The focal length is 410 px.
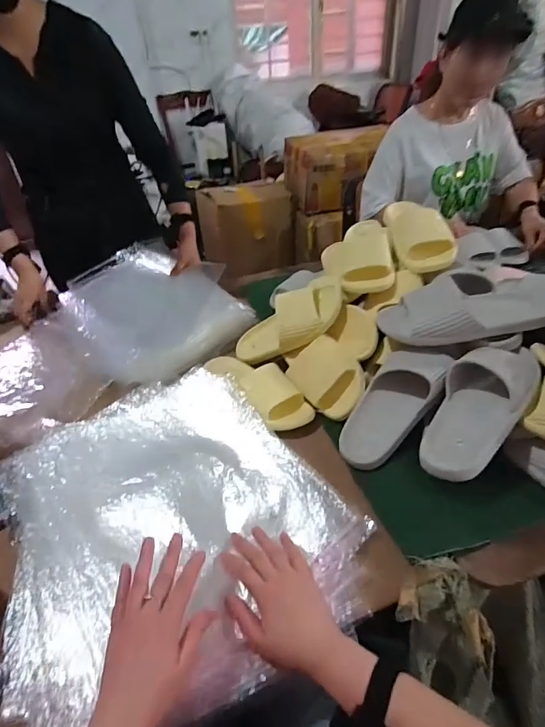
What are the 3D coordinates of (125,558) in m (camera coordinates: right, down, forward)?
(-0.183, 0.242, 0.492)

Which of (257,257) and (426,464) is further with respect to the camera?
(257,257)

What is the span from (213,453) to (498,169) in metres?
1.46

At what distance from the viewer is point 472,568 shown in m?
0.50

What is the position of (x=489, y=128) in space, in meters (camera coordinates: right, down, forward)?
(0.725, -0.781, 1.402)

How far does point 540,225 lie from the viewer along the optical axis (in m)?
1.25

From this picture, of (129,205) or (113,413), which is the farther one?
(129,205)

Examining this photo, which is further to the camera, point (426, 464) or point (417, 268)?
point (417, 268)

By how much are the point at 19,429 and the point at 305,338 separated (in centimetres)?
56.1

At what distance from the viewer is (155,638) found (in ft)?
1.25

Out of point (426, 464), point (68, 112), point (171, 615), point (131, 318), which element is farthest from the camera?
point (68, 112)

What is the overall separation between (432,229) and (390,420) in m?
0.40

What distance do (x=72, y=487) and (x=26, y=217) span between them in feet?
2.96

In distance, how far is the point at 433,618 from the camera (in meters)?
0.49

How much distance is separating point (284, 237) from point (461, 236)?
5.048ft

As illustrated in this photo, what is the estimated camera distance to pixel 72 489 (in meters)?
0.57

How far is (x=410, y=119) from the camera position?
1351 mm

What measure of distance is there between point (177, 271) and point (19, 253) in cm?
42.1

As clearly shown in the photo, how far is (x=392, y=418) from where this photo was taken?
0.66 meters

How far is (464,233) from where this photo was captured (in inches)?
52.39

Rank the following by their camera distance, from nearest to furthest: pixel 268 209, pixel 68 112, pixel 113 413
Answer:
1. pixel 113 413
2. pixel 68 112
3. pixel 268 209

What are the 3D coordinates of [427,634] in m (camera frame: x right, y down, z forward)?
(0.192, 0.337, 0.490)

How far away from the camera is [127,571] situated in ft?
1.42
